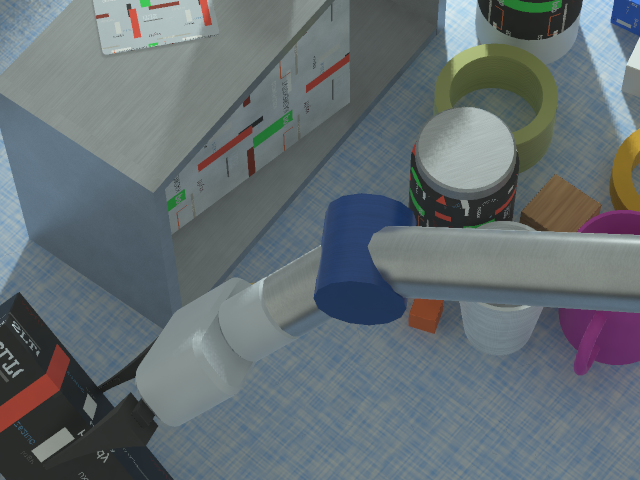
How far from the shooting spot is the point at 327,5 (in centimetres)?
160.6

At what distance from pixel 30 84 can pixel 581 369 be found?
1.517 feet

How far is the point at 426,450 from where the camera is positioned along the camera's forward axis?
1666mm

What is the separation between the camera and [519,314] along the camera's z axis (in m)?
1.62

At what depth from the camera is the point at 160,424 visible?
5.509ft

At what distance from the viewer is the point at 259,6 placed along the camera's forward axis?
5.238ft

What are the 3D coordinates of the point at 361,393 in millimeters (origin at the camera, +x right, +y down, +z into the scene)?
(32, 119, 1690)

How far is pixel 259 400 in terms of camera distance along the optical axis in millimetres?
1688

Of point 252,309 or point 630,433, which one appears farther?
point 630,433

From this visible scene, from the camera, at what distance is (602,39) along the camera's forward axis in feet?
6.07

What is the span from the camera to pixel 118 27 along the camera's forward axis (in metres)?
1.59

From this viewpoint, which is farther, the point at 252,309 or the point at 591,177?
the point at 591,177

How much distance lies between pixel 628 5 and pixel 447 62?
0.17 m

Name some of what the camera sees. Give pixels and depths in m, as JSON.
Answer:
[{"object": "jar", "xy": [463, 170], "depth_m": 1.624}]

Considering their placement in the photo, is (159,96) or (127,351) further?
(127,351)

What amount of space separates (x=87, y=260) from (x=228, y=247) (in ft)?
0.37

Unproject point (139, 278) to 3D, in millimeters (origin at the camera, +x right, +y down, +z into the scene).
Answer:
(-138, 29, 1667)

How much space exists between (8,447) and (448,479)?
1.124 ft
